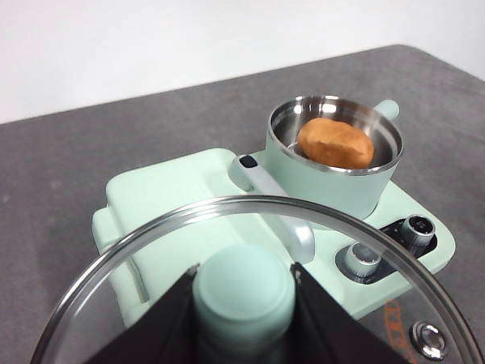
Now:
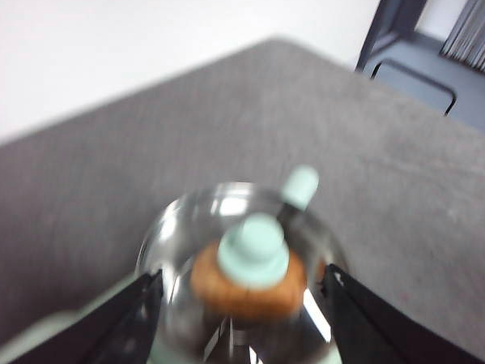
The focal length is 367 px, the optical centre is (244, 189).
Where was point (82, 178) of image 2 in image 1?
[234, 112]
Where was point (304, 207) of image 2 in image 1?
[382, 115]
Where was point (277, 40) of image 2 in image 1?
[401, 45]
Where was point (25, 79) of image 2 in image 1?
[211, 46]
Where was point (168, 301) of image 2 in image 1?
[283, 143]
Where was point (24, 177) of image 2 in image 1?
[200, 107]
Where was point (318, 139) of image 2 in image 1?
[419, 115]
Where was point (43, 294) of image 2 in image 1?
hidden
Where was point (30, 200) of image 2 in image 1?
[202, 118]
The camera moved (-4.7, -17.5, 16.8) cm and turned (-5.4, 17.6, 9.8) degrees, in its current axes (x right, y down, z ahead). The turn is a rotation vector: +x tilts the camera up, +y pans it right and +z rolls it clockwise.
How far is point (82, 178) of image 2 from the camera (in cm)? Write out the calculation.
In image 1: (234, 112)
Lens distortion: small
Corrected for the turn = (234, 112) rotated by (5.4, -17.6, -9.8) degrees = (97, 82)
Parallax in y = 82 - 178 = -96 px
Pixels from centre = 82 - 189 = -107 px
Depth = (focal length * move down - pixels from centre * move ahead) / parallax = (367 * (-17.5) - (-107) * 16.8) / (-96) = (-6422.5 - (-1797.6)) / (-96) = -4624.9 / (-96) = 48.2 cm
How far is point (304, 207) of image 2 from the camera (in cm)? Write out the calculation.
In image 1: (382, 115)
Lens distortion: small
Corrected for the turn = (382, 115) rotated by (5.4, -17.6, -9.8) degrees = (249, 71)
Parallax in y = 71 - 207 = -136 px
Pixels from centre = 71 - 189 = -118 px
Depth = (focal length * move down - pixels from centre * move ahead) / parallax = (367 * (-17.5) - (-118) * 16.8) / (-136) = (-6422.5 - (-1982.4)) / (-136) = -4440.1 / (-136) = 32.6 cm
